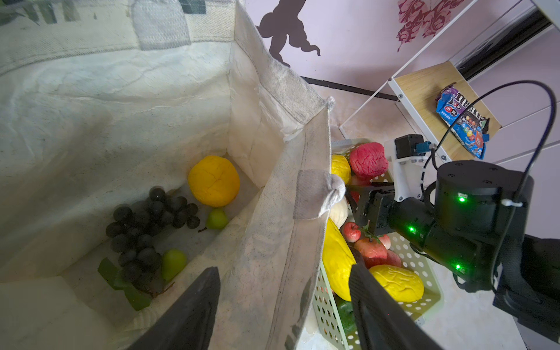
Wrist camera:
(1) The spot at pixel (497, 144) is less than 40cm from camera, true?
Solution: nope
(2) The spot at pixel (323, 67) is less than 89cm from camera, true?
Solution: yep
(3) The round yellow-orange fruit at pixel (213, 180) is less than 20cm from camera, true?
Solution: nope
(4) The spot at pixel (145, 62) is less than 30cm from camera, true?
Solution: yep
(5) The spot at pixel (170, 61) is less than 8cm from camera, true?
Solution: nope
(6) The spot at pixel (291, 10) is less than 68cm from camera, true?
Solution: yep
